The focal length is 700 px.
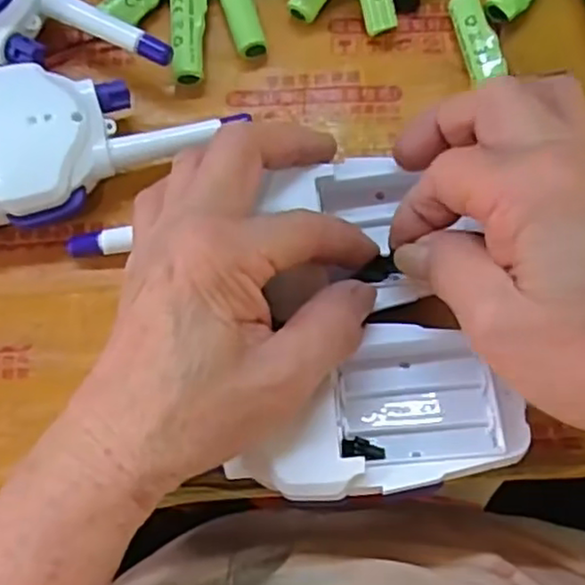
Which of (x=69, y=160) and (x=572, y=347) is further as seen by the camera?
(x=69, y=160)

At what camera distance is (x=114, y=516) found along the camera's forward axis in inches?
8.61

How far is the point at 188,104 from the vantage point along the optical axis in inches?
12.82

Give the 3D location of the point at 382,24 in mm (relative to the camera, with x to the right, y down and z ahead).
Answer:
(42, -124, 323)

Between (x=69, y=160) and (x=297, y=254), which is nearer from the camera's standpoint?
(x=297, y=254)

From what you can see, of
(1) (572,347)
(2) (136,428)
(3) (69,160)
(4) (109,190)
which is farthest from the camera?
(4) (109,190)

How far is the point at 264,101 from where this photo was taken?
32.2cm

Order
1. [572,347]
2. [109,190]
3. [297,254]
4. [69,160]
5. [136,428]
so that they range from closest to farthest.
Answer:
[572,347]
[136,428]
[297,254]
[69,160]
[109,190]

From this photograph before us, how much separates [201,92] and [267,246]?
0.128 m

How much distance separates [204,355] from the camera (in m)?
0.215

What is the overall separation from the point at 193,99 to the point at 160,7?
4.6 centimetres

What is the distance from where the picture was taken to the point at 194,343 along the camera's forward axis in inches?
8.46

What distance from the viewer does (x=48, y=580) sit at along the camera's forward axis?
0.691ft

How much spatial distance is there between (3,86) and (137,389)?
14.7 centimetres

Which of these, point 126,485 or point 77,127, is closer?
point 126,485

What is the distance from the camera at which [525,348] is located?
0.670 feet

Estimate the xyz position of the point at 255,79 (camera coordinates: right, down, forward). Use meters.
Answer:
(-0.017, -0.099, 0.323)

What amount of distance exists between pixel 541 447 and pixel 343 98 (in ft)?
0.577

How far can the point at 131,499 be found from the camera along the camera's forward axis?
22.0cm

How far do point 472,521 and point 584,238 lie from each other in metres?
0.177

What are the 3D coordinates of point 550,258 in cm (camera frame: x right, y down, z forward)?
(7.2, -0.9, 19.5)

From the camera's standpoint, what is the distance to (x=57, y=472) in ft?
0.720

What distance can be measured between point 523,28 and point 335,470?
0.231 m
